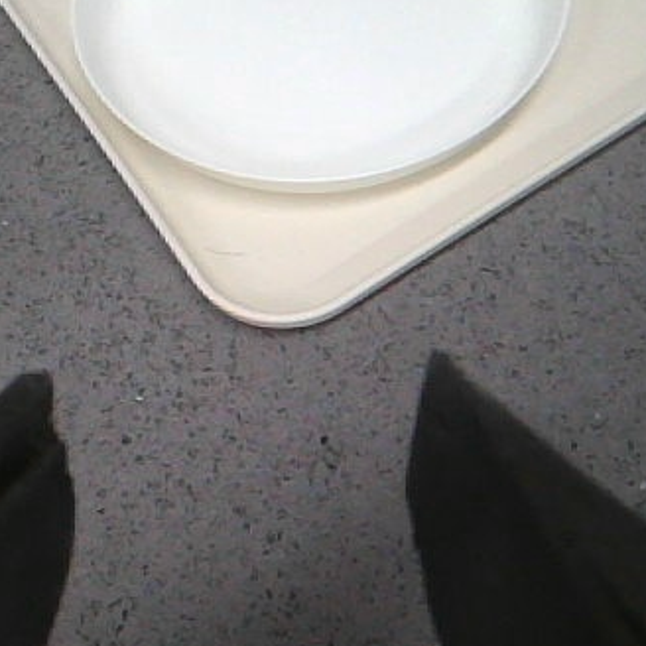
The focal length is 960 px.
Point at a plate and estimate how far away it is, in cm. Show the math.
Pixel: (318, 0)
Opposite edges: (73, 5), (568, 5)
Apparent size = 568 - 73 = 495 px
Actual size ~ 18.2 cm
Depth = focal length * actual size / apparent size = 960 * 18.2 / 495 = 35.3 cm
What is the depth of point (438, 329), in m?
0.30
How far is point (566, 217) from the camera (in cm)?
31.7
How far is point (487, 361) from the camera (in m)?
0.29
